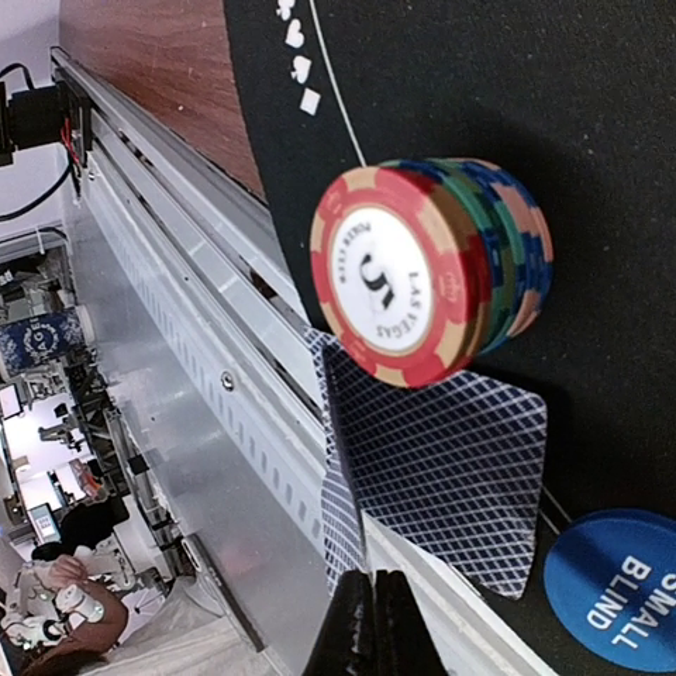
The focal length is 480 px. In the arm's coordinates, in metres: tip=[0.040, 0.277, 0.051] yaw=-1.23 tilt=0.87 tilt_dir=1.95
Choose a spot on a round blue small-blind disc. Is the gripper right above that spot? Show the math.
Round blue small-blind disc: at (640, 590)
Where the gripper would land: (479, 512)
Gap right in the picture ≈ 0.044 m
Gap up in the picture ≈ 0.002 m
Picture right, in the arm's axes = (cos(yaw), sin(yaw)) = (cos(-1.23), sin(-1.23)) = (0.334, -0.942)
Picture up, in the arm's axes = (-sin(yaw), cos(yaw)) = (0.942, 0.334)
Move = gap right × picture right + gap up × picture up = 0.044 × (0.334, -0.942) + 0.002 × (0.942, 0.334) = (0.017, -0.041) m
New position = tip + move = (0.040, 0.277) + (0.017, -0.041) = (0.057, 0.236) m
Length of the move = √(0.017² + (-0.041)²) = 0.044 m
Lined up (within 0.02 m)? 0.044 ≥ 0.02, so no
